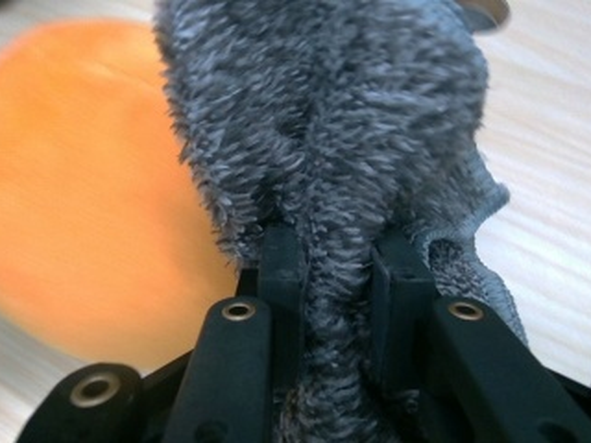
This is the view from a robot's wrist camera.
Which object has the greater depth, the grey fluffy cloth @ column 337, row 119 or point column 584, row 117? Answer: point column 584, row 117
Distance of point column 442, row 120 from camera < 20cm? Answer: yes
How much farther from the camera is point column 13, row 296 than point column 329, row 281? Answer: around 3.6cm
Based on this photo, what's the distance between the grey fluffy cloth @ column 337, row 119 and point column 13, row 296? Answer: around 11.2cm
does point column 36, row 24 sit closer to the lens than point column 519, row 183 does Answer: no
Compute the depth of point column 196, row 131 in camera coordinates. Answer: around 8.7cm
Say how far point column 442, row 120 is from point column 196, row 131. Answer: around 5.2cm
